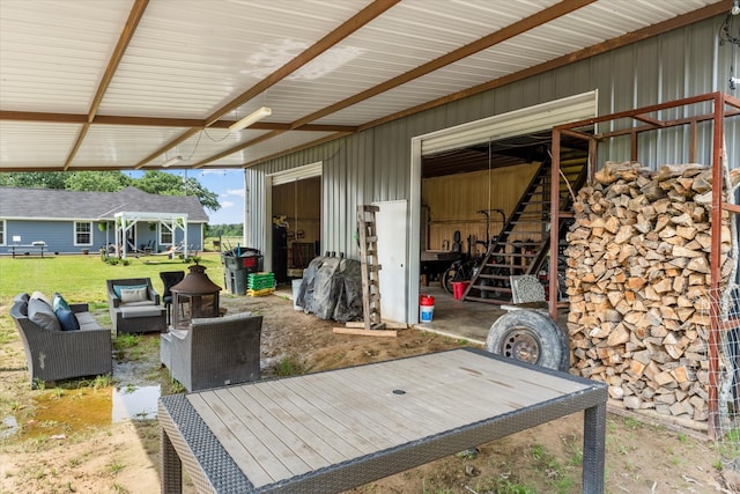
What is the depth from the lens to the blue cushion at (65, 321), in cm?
489.3
